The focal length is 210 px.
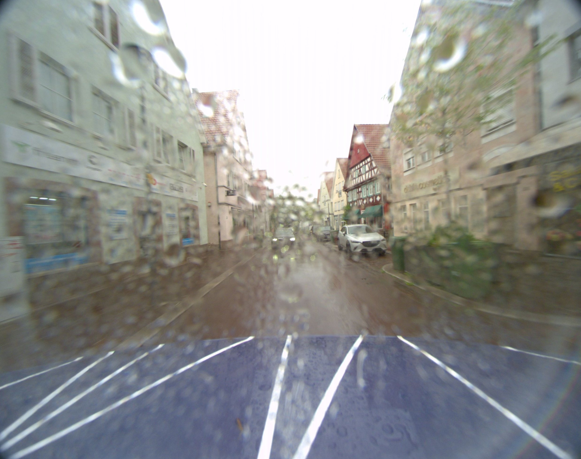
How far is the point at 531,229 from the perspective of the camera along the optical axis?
7.07 m

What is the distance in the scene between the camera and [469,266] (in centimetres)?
389

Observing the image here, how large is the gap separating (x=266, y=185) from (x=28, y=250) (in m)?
30.5

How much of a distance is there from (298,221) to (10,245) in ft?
237

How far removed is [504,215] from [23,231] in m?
14.9

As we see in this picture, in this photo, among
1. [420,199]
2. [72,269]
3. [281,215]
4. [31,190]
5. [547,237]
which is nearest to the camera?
[31,190]

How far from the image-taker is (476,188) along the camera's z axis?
8901 mm

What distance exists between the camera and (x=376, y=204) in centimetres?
2124

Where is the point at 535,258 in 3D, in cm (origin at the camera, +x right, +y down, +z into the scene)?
(805, 97, 703)

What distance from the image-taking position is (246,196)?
70.5ft

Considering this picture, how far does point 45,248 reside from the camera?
4913 millimetres

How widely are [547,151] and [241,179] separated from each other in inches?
742

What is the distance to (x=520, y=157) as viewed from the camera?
5224 millimetres

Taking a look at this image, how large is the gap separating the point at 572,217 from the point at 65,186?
48.1ft

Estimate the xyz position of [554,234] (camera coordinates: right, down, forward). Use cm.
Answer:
(818, 16, 663)

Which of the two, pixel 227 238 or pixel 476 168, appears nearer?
pixel 476 168

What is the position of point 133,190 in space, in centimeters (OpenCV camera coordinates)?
(-507, -128, 692)

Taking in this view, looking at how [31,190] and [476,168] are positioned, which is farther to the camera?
[476,168]

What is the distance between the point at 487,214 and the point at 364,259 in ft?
16.7

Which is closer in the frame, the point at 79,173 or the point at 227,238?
the point at 79,173

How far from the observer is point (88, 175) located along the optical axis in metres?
5.48

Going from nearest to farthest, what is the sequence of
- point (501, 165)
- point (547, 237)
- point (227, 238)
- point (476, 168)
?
point (501, 165)
point (547, 237)
point (476, 168)
point (227, 238)

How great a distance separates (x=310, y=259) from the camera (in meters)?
11.0
